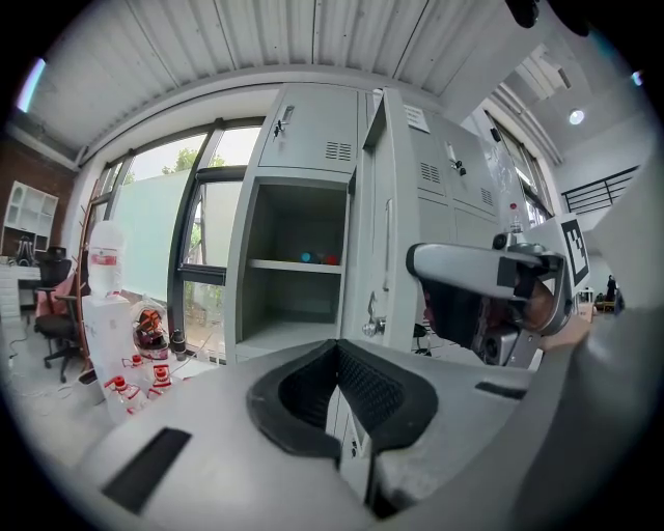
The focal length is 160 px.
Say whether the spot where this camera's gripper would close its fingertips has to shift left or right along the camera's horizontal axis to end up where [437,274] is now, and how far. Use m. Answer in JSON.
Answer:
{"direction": "right", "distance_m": 0.067}

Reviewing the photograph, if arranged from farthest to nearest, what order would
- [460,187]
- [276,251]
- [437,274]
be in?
1. [276,251]
2. [460,187]
3. [437,274]

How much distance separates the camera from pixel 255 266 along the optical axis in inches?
15.14

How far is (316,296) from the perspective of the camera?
2.342 ft

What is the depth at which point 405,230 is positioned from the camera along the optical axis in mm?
116

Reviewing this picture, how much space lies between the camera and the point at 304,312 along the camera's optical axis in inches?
27.74

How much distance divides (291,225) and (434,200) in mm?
584

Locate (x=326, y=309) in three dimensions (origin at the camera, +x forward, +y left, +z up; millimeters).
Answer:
(716, 28, -212)

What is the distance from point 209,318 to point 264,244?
3.613 feet

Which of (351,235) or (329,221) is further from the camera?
(329,221)

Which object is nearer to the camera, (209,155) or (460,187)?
(460,187)

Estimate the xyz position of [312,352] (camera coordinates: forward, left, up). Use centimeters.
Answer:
(8.9, 1.2, -5.4)

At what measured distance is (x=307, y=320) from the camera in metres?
0.597

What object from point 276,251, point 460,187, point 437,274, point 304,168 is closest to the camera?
point 437,274

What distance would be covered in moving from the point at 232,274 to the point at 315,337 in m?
0.286

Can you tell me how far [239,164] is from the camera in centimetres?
110.6

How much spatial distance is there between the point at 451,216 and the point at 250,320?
2.218ft

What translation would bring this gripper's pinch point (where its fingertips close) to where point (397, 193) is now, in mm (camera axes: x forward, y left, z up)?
(11, -48, 114)

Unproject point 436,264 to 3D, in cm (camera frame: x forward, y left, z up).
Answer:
(10.0, -7.4, 0.0)

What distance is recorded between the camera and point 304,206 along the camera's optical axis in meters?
0.556

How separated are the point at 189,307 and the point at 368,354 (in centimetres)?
160.5

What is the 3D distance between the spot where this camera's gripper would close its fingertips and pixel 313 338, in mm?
359

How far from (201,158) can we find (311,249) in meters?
1.383

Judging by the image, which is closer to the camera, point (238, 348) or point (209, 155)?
point (238, 348)

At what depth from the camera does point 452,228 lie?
1.284 ft

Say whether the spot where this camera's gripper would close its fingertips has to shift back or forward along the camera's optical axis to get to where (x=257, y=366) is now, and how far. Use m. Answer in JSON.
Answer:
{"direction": "back", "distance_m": 0.042}

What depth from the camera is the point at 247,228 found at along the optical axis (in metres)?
0.351
